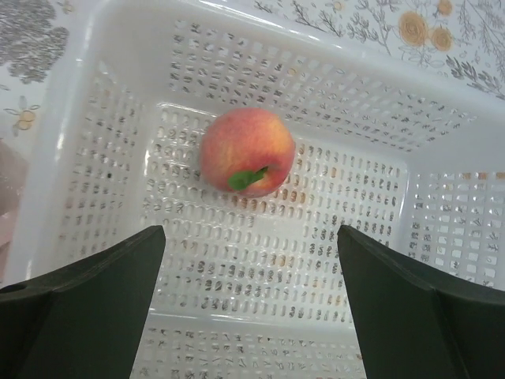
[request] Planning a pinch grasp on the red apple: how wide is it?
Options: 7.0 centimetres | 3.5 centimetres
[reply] 7.0 centimetres
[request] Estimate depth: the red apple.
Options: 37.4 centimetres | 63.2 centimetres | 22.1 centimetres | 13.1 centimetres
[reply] 22.1 centimetres
